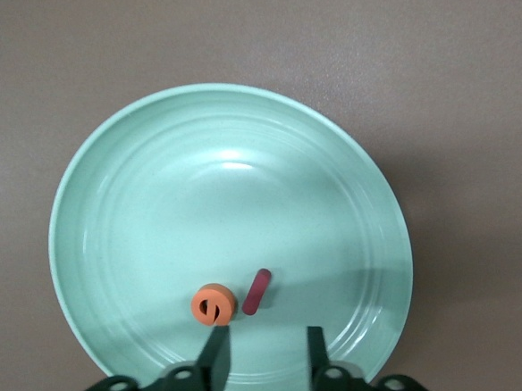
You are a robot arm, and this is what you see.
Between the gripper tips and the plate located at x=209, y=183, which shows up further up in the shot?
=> the plate located at x=209, y=183
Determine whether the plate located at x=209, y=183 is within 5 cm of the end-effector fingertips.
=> nope
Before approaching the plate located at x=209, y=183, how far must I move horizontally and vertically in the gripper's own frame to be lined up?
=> 3.4 cm to the left and 7.7 cm up
